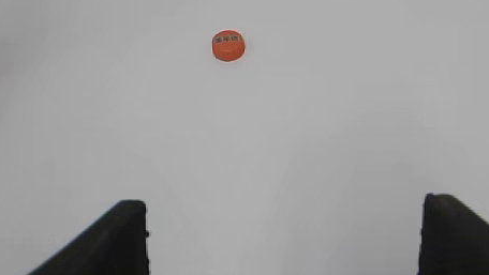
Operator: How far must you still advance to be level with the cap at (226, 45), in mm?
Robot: approximately 368 millimeters
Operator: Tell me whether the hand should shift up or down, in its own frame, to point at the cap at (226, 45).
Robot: down
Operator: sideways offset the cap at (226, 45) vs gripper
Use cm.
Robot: left by 4.7 centimeters
